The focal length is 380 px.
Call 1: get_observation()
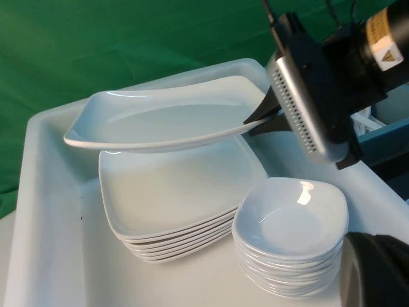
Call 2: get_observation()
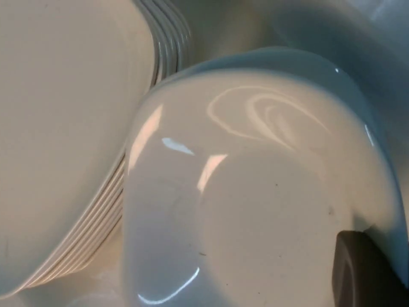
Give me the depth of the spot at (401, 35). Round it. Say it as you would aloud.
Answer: twenty-four centimetres
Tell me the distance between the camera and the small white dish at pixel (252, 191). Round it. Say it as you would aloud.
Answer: seventeen centimetres
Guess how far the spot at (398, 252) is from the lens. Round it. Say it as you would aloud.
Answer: ten centimetres
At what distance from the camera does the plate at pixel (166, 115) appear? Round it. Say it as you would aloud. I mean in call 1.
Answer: sixty centimetres
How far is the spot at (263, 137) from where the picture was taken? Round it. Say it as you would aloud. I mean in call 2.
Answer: sixteen centimetres
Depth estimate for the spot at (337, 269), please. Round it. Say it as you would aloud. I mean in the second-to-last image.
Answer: forty-five centimetres
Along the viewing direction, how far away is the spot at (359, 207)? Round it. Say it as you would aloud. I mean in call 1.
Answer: forty-four centimetres
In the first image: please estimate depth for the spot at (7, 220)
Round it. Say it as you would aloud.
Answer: seventy-one centimetres
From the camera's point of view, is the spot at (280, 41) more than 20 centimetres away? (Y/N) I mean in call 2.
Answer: Y
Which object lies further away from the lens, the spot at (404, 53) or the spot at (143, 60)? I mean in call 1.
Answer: the spot at (143, 60)
